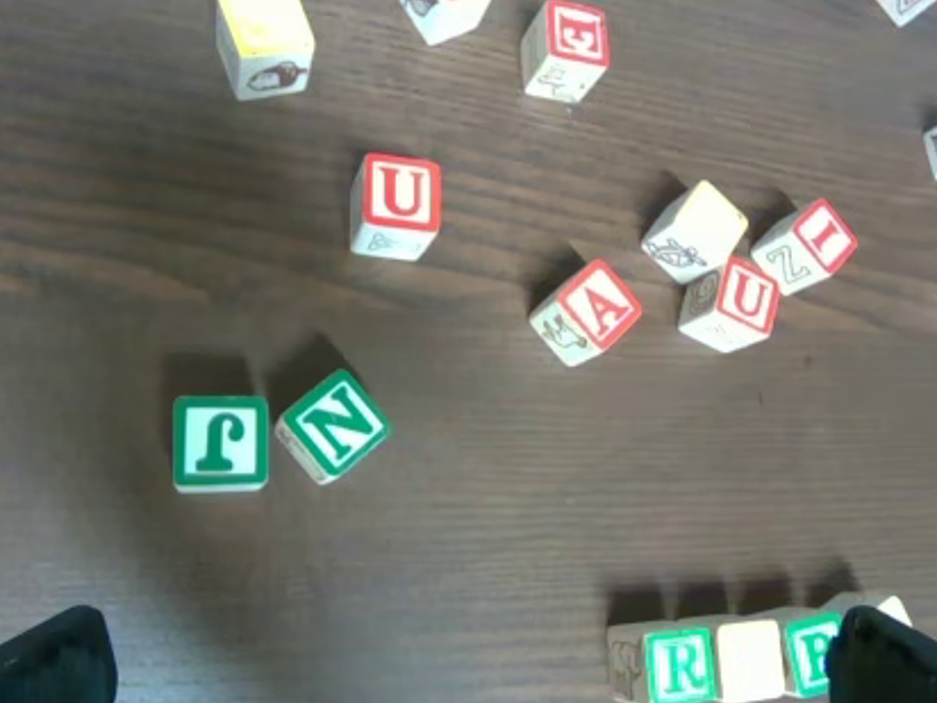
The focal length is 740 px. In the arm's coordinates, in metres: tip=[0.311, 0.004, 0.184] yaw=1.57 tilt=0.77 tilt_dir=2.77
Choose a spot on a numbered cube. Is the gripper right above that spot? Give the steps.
Numbered cube: pixel (567, 39)
Spot straight below the gripper: (288, 601)
Error right in the image ≈ 0.101 m
Error up in the image ≈ 0.242 m
Image right, in the arm's axes = (cos(yaw), sin(yaw)) = (cos(1.57), sin(1.57)) = (0.001, 1.000)
Image up, in the arm's axes = (-sin(yaw), cos(yaw)) = (-1.000, 0.001)
Move = error right × image right + error up × image up = 0.101 × (0.001, 1.000) + 0.242 × (-1.000, 0.001) = (-0.242, 0.101) m
New position = tip + move = (0.311, 0.004) + (-0.242, 0.101) = (0.069, 0.105) m
Length of the move = √((-0.242)² + 0.101²) = 0.262 m
Lined up (within 0.02 m)? 0.262 ≥ 0.02, so no
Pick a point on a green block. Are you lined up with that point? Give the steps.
Green block: pixel (335, 424)
Spot straight below the gripper: (288, 601)
Error right in the image ≈ 0.009 m
Error up in the image ≈ 0.061 m
Image right, in the arm's axes = (cos(yaw), sin(yaw)) = (cos(1.57), sin(1.57)) = (0.001, 1.000)
Image up, in the arm's axes = (-sin(yaw), cos(yaw)) = (-1.000, 0.001)
Move = error right × image right + error up × image up = 0.009 × (0.001, 1.000) + 0.061 × (-1.000, 0.001) = (-0.061, 0.009) m
New position = tip + move = (0.311, 0.004) + (-0.061, 0.009) = (0.250, 0.013) m
Length of the move = √((-0.061)² + 0.009²) = 0.062 m
Lined up (within 0.02 m)? 0.062 ≥ 0.02, so no
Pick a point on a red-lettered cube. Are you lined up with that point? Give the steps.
Red-lettered cube: pixel (396, 203)
Spot straight below the gripper: (288, 601)
Error right in the image ≈ 0.027 m
Error up in the image ≈ 0.149 m
Image right, in the arm's axes = (cos(yaw), sin(yaw)) = (cos(1.57), sin(1.57)) = (0.001, 1.000)
Image up, in the arm's axes = (-sin(yaw), cos(yaw)) = (-1.000, 0.001)
Move = error right × image right + error up × image up = 0.027 × (0.001, 1.000) + 0.149 × (-1.000, 0.001) = (-0.149, 0.027) m
New position = tip + move = (0.311, 0.004) + (-0.149, 0.027) = (0.162, 0.031) m
Length of the move = √((-0.149)² + 0.027²) = 0.151 m
Lined up (within 0.02 m)? 0.151 ≥ 0.02, so no
